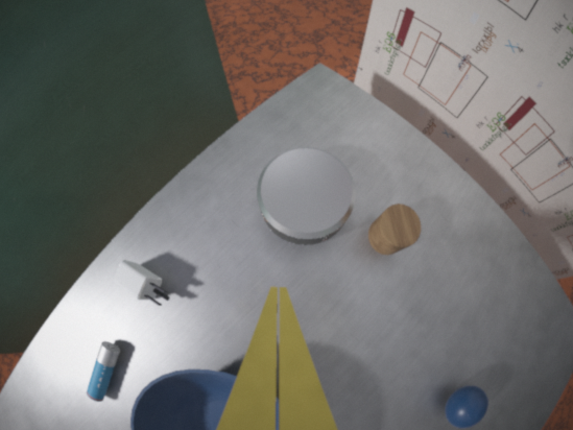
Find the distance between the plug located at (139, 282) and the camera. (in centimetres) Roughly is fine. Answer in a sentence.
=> Seen from the camera, the plug located at (139, 282) lies at a depth of 20 cm.
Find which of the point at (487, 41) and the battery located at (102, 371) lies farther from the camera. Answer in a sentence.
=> In terms of distance to the camera, between the point at (487, 41) and the battery located at (102, 371) the larger belongs to the point at (487, 41).
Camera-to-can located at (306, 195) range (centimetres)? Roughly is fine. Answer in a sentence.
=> The can located at (306, 195) lies at roughly 22 cm from the camera.
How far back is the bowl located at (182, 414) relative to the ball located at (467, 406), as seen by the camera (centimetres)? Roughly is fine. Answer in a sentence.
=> The distance from the camera to the bowl located at (182, 414) minus the distance to the ball located at (467, 406) comes out to 3 cm.
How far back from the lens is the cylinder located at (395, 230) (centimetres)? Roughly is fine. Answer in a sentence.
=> The cylinder located at (395, 230) has a depth from the camera of 20 cm.
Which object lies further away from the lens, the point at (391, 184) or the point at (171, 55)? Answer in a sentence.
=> Given the point at (391, 184) and the point at (171, 55), the farther one from the lens is the point at (171, 55).
